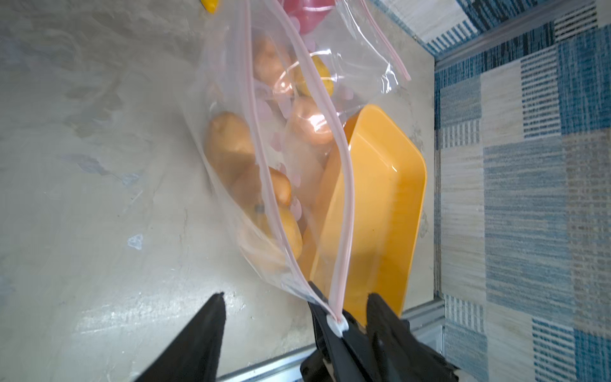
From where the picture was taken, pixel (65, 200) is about 8.8 inches away.
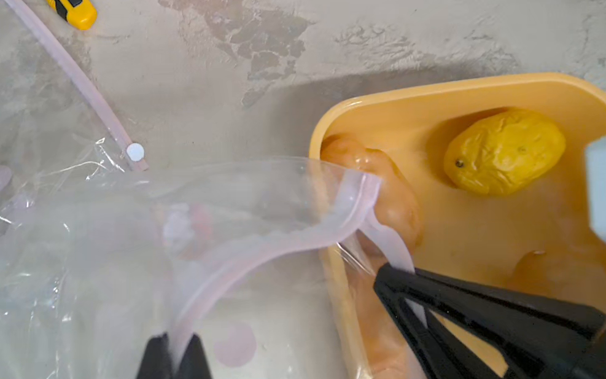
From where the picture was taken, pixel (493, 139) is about 15.1 inches away.
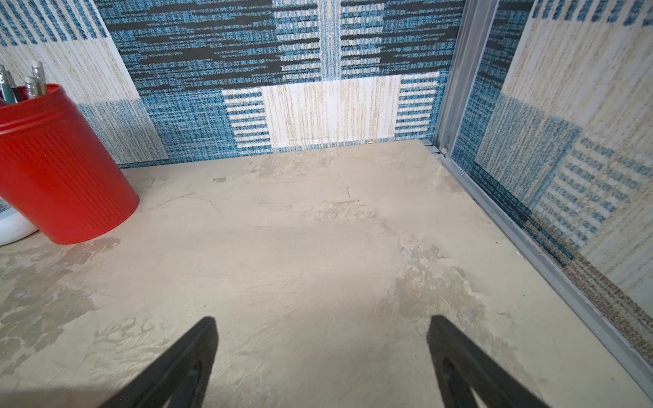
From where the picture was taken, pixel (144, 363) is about 7.6 inches away.
